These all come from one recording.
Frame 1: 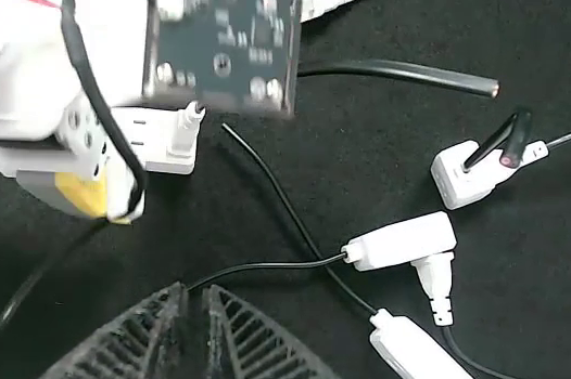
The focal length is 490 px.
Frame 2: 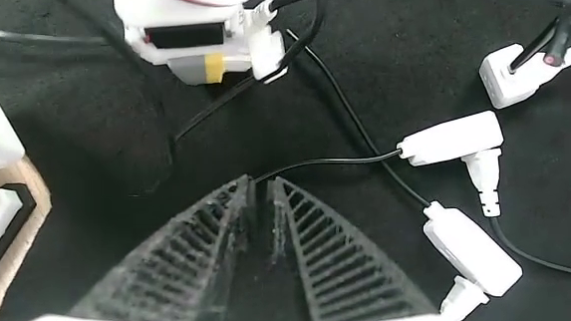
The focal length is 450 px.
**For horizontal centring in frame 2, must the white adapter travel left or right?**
Left.

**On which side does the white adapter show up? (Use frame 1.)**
Right.

